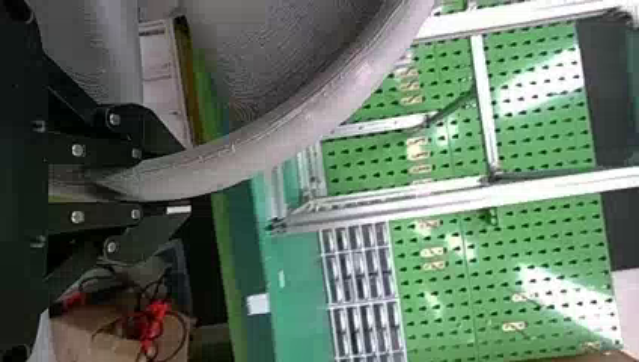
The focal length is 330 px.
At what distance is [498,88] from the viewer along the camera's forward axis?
1163 millimetres

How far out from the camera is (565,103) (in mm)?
1154

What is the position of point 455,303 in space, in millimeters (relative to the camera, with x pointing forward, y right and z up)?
(1168, 487, -433)

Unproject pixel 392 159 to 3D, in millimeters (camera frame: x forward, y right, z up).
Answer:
(1178, 258, 90)

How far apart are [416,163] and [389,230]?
0.259 m

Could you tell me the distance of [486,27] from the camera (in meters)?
0.373

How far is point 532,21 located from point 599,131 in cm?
113.8

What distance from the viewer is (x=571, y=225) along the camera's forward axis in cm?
115.3

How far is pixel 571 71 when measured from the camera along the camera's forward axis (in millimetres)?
1153

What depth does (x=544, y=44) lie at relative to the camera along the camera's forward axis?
1157mm

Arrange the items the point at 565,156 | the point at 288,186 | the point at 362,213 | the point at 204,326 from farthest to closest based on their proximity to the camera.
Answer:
the point at 204,326 > the point at 565,156 > the point at 288,186 > the point at 362,213

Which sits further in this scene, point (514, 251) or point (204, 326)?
point (204, 326)

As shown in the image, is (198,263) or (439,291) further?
(198,263)

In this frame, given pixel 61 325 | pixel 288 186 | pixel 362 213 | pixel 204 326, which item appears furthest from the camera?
pixel 204 326

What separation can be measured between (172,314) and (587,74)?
1578 millimetres

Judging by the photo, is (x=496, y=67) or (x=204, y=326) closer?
(x=496, y=67)

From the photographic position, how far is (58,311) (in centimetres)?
71.2

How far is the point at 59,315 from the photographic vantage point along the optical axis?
2.302 feet

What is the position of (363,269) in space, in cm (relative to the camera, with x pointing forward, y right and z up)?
(102.4, 13.5, -26.8)

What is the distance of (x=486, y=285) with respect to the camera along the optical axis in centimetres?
116.5

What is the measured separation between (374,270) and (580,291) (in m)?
0.782

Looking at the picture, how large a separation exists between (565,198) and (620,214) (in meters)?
0.239

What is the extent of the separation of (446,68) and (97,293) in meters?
1.271
